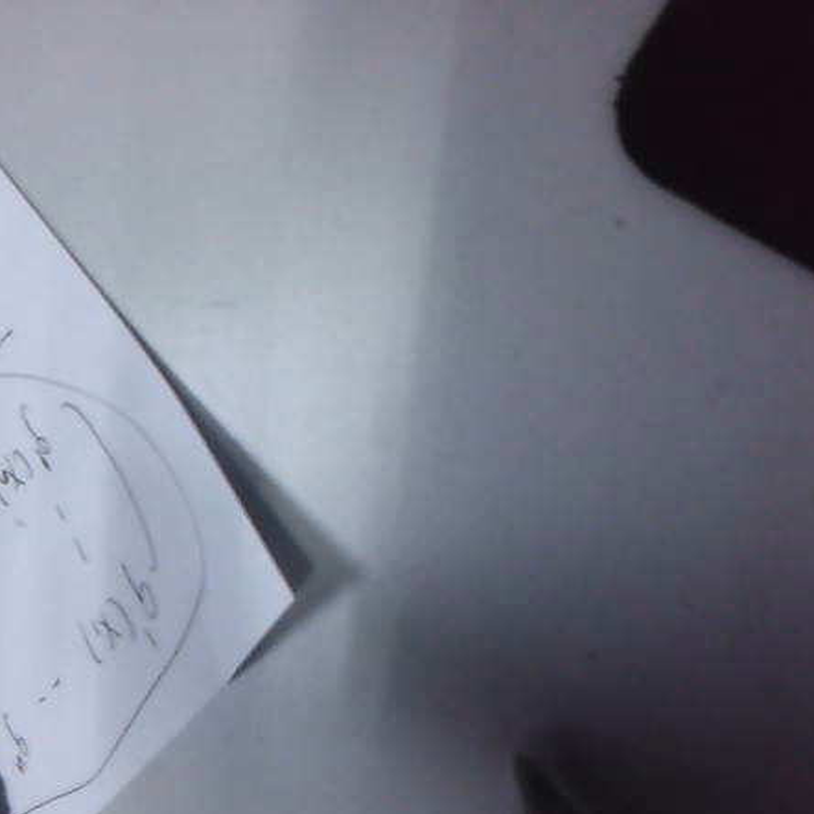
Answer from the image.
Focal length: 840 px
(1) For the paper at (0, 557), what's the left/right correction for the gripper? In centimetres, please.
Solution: 5.5 centimeters to the left.
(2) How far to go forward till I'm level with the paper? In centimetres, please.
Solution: 6.1 centimeters.
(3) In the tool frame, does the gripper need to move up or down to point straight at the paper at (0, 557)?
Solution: Down.
